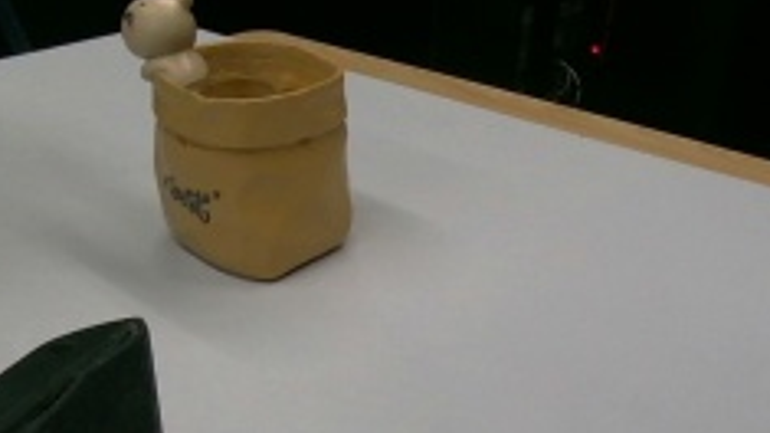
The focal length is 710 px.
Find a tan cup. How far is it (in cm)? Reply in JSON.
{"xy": [250, 126], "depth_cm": 25.5}
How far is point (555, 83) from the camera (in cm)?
193.5
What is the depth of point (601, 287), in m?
0.299
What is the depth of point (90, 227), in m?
0.323
